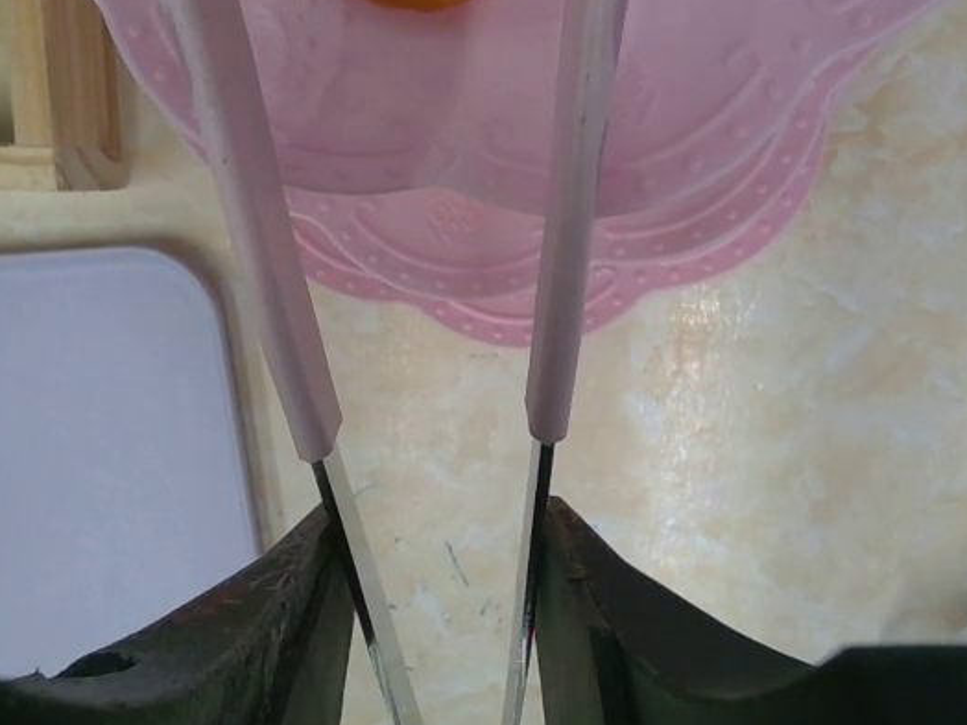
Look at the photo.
Left or right: which way must the jaws travel to line up with the pink scalloped three-tier stand at [739, 115]?
=> Right.
How far is the pink scalloped three-tier stand at [739, 115] in front of your fingers, counting only the direction they point?
=> 2.0 centimetres.
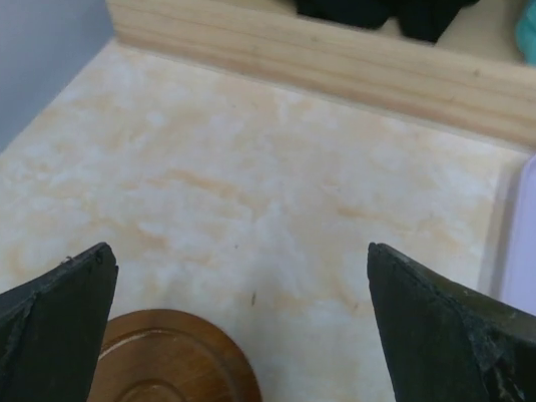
Left or right: which way must the jaws travel to line up with the brown coaster at [169, 377]?
=> Left.
